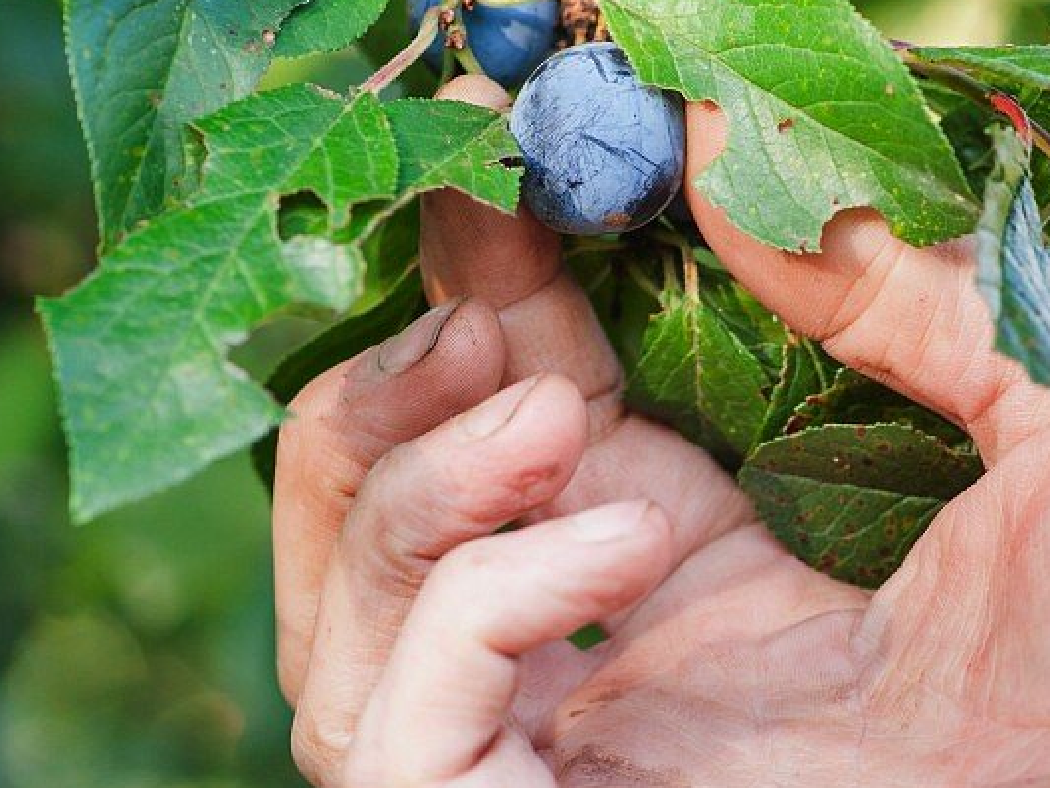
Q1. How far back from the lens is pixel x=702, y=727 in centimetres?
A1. 41.4 cm

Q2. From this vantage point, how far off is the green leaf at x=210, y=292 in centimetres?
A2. 33.9 cm

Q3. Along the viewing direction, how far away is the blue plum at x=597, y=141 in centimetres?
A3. 37.0 cm

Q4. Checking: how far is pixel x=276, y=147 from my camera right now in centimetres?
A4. 35.3 cm

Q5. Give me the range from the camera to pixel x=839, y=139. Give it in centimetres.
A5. 36.6 cm

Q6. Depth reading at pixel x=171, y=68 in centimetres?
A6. 35.8 cm

